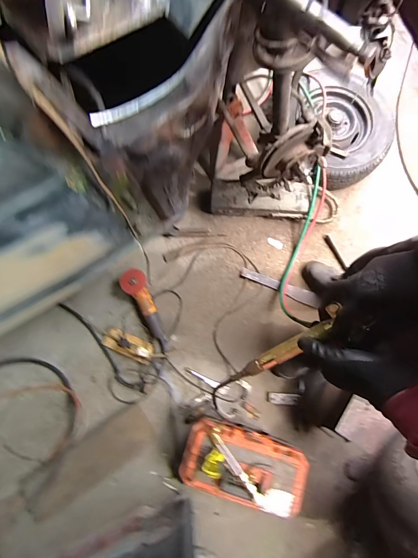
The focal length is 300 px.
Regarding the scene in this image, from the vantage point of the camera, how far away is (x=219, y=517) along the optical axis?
1.085 m

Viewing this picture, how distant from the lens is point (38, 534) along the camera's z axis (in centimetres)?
103.0

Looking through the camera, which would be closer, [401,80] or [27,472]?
[27,472]

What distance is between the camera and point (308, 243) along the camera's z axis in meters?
1.304

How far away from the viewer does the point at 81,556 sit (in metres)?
0.991

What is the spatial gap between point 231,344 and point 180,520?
2.033ft

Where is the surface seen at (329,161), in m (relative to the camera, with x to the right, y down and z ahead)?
(0.502, -0.486, 1.228)

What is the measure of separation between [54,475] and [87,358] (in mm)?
462

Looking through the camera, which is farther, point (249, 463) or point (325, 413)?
point (325, 413)

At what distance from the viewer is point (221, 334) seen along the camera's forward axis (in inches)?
47.92

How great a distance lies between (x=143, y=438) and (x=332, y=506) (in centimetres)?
73.3

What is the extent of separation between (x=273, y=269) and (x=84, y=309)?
0.819 meters

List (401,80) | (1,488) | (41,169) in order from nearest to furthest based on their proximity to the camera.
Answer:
(41,169)
(1,488)
(401,80)

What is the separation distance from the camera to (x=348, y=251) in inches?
50.52

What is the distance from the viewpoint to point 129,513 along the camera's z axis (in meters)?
1.038

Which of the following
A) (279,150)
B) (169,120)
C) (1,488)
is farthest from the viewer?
(1,488)

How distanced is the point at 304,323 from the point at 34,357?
3.421 ft

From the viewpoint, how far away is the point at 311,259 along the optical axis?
1283 mm

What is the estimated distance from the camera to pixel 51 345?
113.0 centimetres

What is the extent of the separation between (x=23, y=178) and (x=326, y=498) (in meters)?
1.343

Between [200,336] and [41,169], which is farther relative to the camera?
[200,336]

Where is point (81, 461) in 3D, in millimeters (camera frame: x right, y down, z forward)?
(-455, 649, 1054)

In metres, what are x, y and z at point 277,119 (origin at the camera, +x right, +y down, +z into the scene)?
(0.197, -0.458, 0.847)
